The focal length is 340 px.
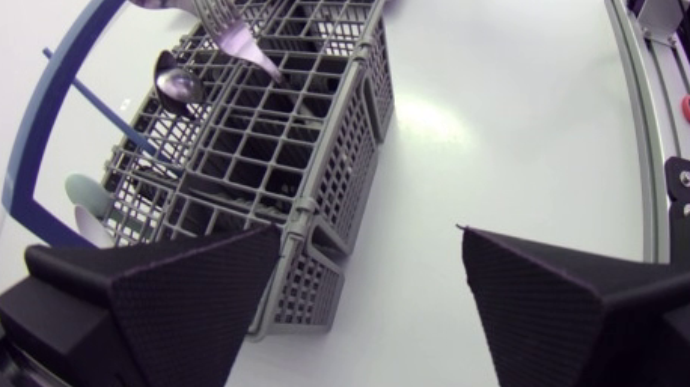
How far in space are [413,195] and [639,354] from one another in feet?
0.781

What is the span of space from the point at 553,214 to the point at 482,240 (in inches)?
7.73

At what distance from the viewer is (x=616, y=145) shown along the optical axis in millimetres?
239

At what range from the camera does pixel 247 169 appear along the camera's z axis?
17.3 centimetres

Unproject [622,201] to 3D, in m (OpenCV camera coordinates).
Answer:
(0.234, 0.016, 0.221)

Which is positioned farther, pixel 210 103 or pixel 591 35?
pixel 591 35

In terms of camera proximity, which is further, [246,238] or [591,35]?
[591,35]

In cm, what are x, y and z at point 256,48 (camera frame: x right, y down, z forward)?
(-5.1, -7.9, 17.5)

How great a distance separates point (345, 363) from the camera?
23.0 cm

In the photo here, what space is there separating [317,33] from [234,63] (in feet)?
0.189

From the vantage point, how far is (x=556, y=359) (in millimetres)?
47

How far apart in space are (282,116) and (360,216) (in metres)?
0.118

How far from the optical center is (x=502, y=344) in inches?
2.87

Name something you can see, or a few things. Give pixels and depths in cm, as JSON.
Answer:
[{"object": "basket", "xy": [241, 172], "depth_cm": 17.2}]

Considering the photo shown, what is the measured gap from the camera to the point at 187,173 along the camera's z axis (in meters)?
0.169

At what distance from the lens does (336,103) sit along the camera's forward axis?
169 millimetres

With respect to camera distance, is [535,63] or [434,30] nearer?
[535,63]

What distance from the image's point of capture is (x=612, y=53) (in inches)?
10.80
